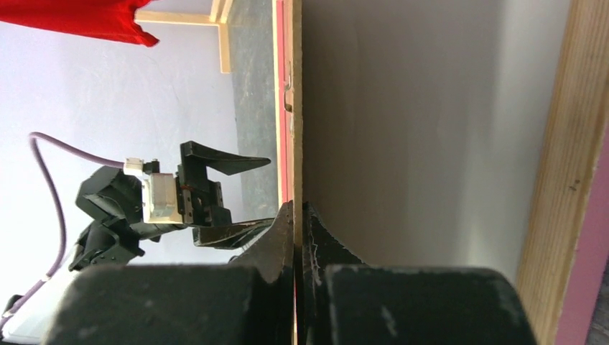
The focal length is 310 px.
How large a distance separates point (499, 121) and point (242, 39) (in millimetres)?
610

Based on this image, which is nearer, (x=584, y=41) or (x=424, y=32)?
(x=584, y=41)

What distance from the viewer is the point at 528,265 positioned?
0.127 meters

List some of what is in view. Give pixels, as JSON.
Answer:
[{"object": "backing board", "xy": [296, 108]}]

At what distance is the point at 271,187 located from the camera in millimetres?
535

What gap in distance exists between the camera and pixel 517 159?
0.423 feet

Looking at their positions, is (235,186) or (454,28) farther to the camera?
(235,186)

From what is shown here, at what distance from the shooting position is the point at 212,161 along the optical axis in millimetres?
428

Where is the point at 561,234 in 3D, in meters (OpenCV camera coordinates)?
(0.095, 0.022, 0.112)

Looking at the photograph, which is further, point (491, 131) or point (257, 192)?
point (257, 192)

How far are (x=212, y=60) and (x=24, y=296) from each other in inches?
25.94

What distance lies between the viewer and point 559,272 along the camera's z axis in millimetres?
113

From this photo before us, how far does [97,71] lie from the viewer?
0.774 meters

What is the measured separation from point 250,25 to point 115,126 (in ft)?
1.586

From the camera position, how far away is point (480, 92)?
14.2cm

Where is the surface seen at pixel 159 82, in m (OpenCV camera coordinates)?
(-0.383, -0.244, 0.826)

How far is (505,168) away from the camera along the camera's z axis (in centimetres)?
13.4

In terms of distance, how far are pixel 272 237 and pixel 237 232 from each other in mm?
319
